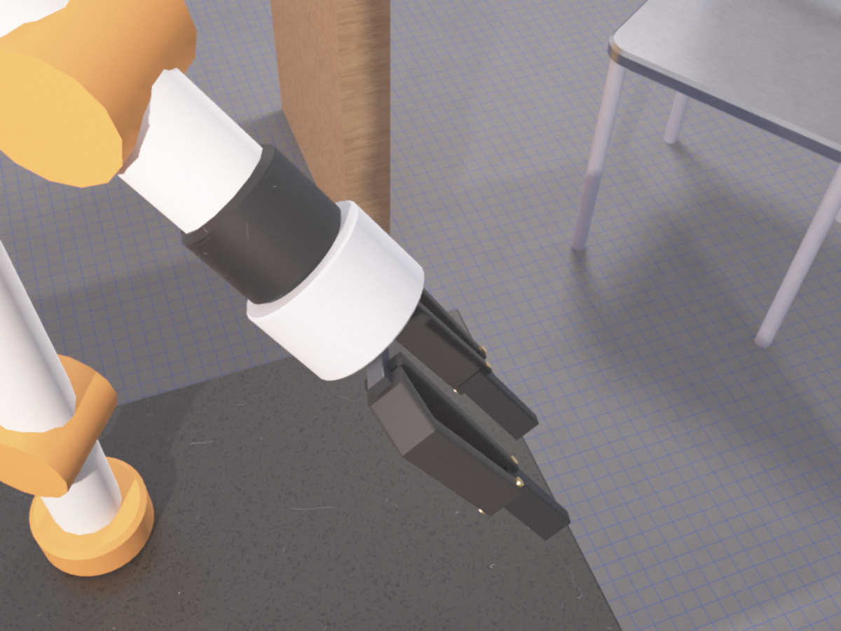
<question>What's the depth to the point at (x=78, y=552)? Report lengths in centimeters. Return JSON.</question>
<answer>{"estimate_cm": 67.9}</answer>
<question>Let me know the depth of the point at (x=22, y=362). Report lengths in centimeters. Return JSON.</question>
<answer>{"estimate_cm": 53.9}</answer>
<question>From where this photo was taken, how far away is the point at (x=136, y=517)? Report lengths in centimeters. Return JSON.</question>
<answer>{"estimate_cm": 69.7}</answer>
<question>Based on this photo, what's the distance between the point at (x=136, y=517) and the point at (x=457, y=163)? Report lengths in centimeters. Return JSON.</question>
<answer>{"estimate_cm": 141.9}</answer>
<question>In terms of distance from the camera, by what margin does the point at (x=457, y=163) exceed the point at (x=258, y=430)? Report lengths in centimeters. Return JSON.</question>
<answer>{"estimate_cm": 123.0}</answer>
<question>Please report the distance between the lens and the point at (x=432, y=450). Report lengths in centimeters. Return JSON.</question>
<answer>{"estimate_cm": 40.4}</answer>
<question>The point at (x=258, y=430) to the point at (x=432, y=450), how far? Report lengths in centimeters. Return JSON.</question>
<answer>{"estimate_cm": 40.4}</answer>
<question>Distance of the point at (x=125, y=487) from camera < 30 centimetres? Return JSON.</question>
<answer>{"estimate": false}</answer>
